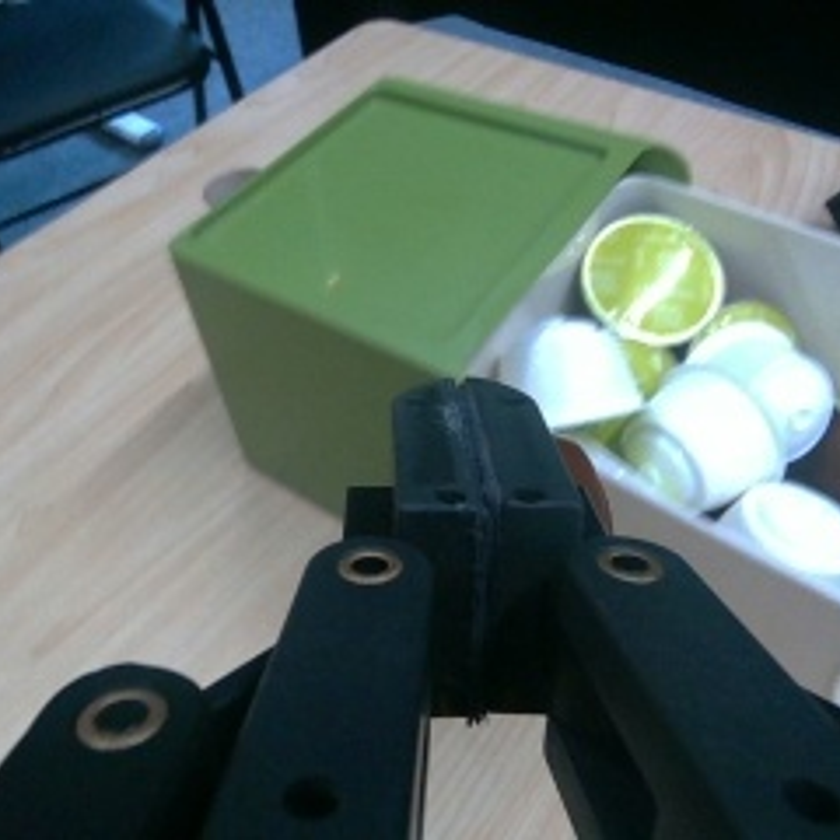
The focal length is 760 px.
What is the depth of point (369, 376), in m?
0.243
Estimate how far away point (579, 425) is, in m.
0.231
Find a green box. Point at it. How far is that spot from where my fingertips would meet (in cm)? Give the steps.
Where the fingertips would meet: at (449, 470), depth ≈ 11.4 cm
Green box: at (362, 264), depth ≈ 25.6 cm
Ahead = object depth − fingertip depth = 25.6 − 11.4 = 14.2 cm
Right of the fingertips ≈ -1.7 cm
Down from the fingertips ≈ -6.0 cm
Total distance = √(ahead² + right² + down²) = √(14.2² + (-1.7)² + (-6.0)²) = 15.5 cm
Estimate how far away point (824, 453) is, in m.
0.271
